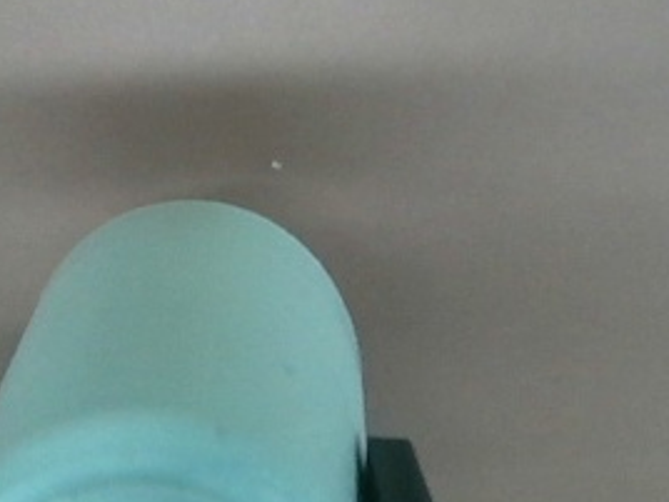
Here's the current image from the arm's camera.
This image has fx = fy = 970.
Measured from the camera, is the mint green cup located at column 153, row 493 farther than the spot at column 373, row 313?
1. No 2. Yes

1

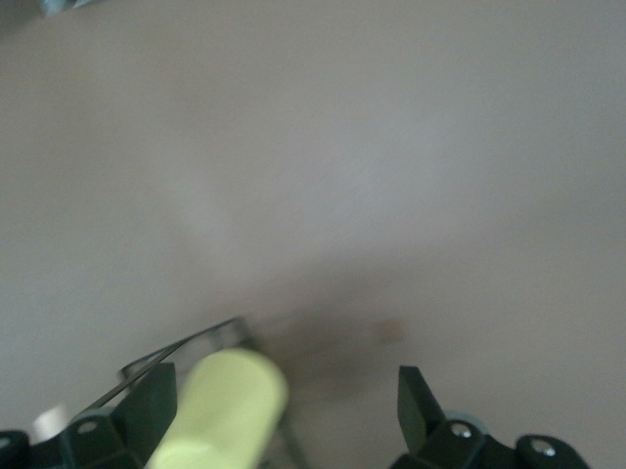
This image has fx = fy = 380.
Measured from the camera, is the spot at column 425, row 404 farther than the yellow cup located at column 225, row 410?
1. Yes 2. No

2

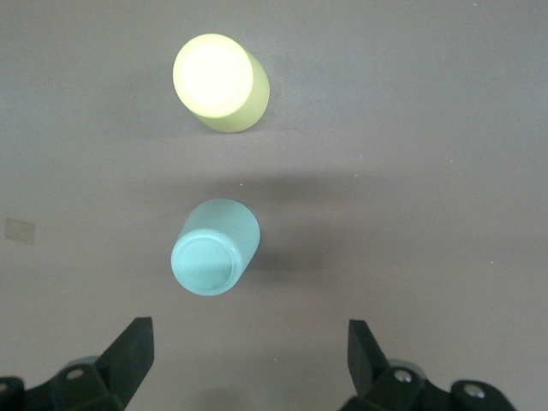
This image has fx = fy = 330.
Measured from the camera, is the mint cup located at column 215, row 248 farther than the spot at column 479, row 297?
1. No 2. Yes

1

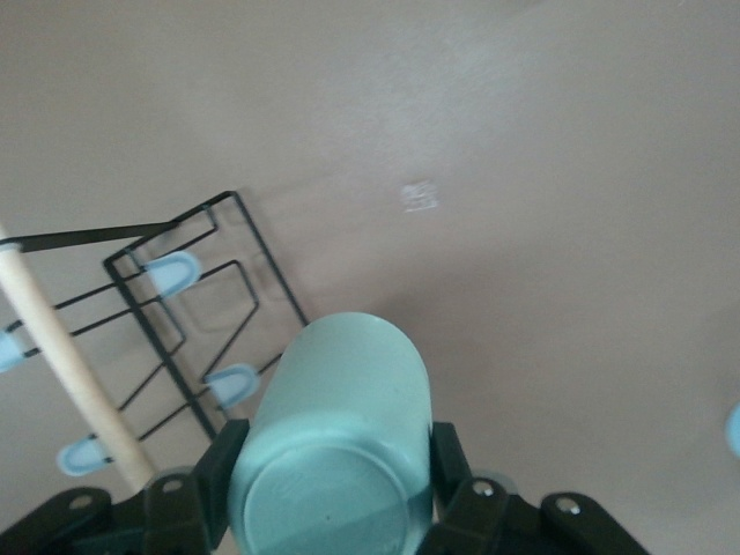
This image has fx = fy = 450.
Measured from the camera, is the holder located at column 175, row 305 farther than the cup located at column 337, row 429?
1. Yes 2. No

1

